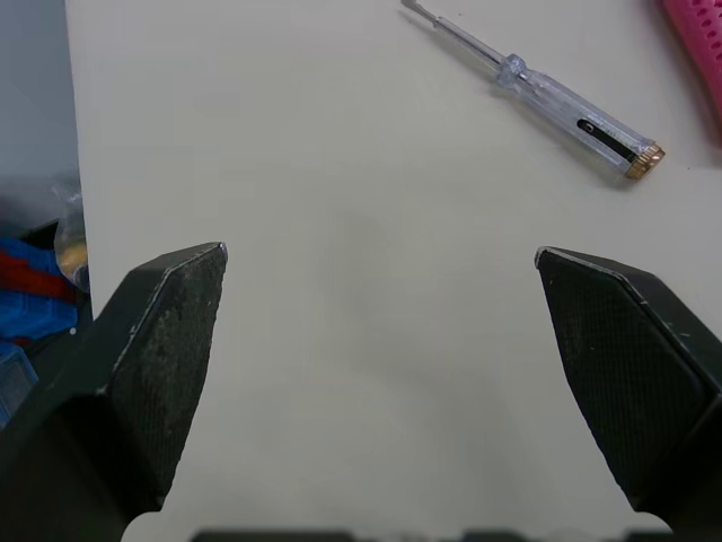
Q: How far do you reckon point x=411, y=38 is from point x=160, y=405? Report lengths in metres.
A: Around 0.204 m.
Q: How far do you reckon point x=630, y=347 is from point x=675, y=174? Report lengths in metres.
A: Around 0.125 m.
Q: How far do you reckon point x=19, y=208 is from point x=531, y=129? Report lengths in metres.
A: Around 1.011 m.
Q: Need depth of point x=531, y=129 from the camera. Report lengths in metres.
A: The depth is 0.182 m.
Q: Camera-wise, point x=19, y=208 or point x=630, y=347, which is closer?
A: Pretty sure it's point x=630, y=347.
Q: Where along the depth axis is point x=675, y=174, counting from the camera? Report lengths in metres.
A: It's about 0.159 m away.
Q: Camera-to-point x=411, y=38 range? Report lengths in metres.
A: 0.212 m from the camera.
Q: i need the depth for point x=560, y=279
Report lengths in metres.
A: Maybe 0.092 m.
